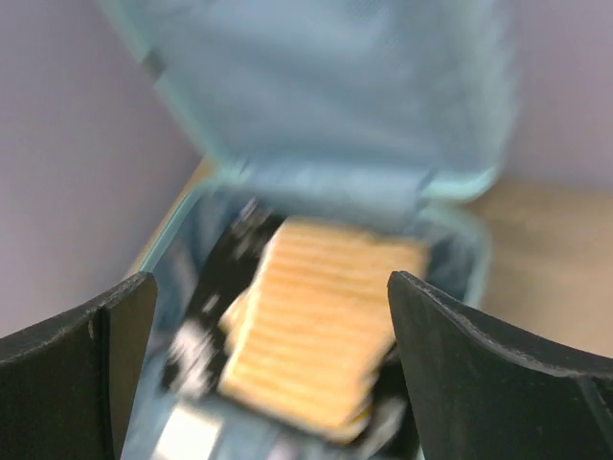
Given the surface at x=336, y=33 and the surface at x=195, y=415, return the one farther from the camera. the surface at x=195, y=415
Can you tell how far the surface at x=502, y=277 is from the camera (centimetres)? 51.7 cm
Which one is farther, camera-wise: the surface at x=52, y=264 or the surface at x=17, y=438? the surface at x=52, y=264
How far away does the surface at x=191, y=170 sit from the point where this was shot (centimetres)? 85.1 cm
